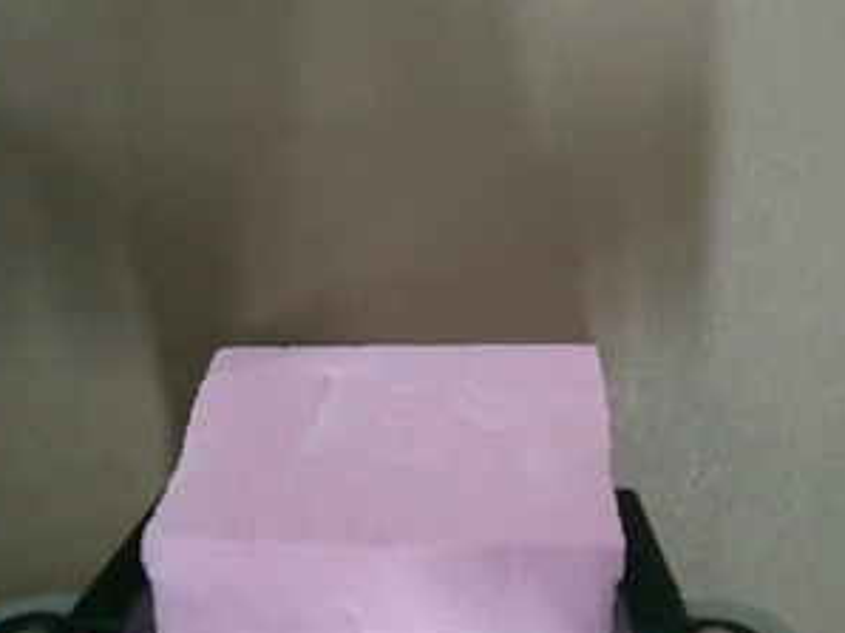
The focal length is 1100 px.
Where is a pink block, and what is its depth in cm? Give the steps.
Pixel: (387, 537)
Endpoints: (154, 590), (613, 590)
Size in the image = 613 − 154 = 459 px
Physical size ≈ 5.5 cm
Distance = focal length × physical size ÷ size in the image = 1100 × 5.5 ÷ 459 = 13.2 cm
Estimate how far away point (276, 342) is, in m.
0.18
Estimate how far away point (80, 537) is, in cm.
19.3
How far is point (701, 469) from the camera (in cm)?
18.5
